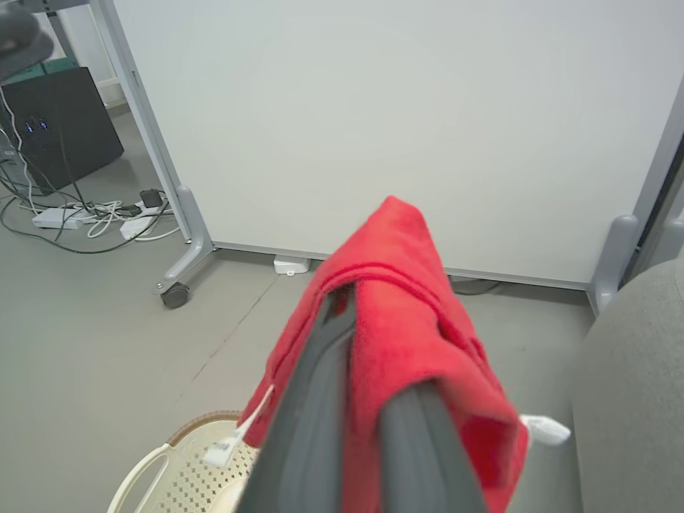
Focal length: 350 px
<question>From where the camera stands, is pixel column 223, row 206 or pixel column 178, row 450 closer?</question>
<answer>Of the two, pixel column 223, row 206 and pixel column 178, row 450, the one nearest the camera is pixel column 178, row 450.</answer>
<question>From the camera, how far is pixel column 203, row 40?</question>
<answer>The depth at pixel column 203, row 40 is 63.6 centimeters.</answer>
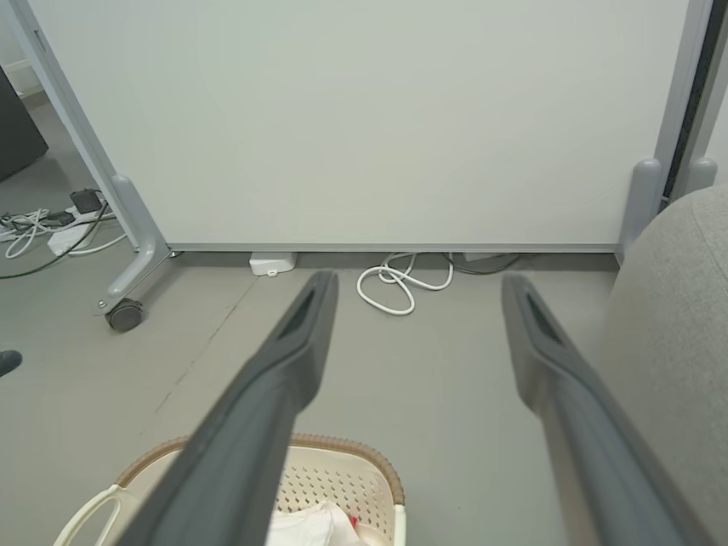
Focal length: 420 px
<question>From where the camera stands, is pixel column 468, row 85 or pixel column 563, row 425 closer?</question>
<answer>Of the two, pixel column 468, row 85 and pixel column 563, row 425, the one nearest the camera is pixel column 563, row 425.</answer>
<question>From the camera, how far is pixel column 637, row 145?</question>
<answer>The depth at pixel column 637, row 145 is 56.2 centimeters.</answer>
